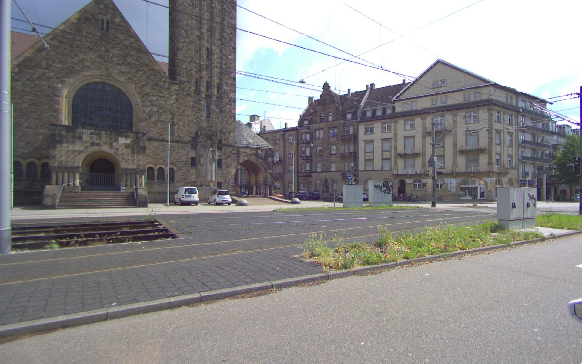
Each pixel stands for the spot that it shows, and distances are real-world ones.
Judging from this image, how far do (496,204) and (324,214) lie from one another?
23.2 feet

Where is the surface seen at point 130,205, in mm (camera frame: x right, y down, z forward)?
(-14201, 1759, 26101)

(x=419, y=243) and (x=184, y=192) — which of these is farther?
(x=184, y=192)

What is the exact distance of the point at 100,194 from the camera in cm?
2631

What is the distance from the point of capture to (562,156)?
64891mm

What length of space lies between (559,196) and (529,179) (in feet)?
60.2

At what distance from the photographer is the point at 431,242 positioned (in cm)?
719

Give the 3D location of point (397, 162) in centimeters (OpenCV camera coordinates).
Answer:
(1986, -394, 5705)

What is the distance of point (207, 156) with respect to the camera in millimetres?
35170

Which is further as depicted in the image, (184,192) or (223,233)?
(184,192)

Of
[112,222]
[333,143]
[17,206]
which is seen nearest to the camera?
[112,222]

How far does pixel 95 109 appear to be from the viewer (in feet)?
101

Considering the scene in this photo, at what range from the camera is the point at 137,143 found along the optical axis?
28675mm

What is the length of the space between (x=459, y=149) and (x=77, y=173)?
54241 mm

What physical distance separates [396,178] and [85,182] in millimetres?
48953

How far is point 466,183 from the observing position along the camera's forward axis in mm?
55313

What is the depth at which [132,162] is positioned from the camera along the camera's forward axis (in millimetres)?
28428

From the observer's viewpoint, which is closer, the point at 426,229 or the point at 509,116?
the point at 426,229

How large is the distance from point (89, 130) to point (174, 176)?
9.31m

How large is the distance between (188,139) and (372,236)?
30822 millimetres

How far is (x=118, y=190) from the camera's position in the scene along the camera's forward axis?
91.4 ft

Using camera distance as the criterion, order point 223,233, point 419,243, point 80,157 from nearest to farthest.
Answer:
point 419,243
point 223,233
point 80,157

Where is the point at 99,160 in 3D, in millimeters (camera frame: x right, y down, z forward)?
(-19393, -2281, 29886)
